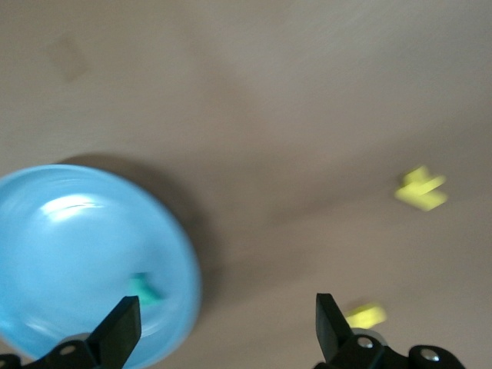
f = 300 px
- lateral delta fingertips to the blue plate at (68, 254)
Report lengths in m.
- 0.150m left
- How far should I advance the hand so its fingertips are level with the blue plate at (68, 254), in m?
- approx. 0.099m
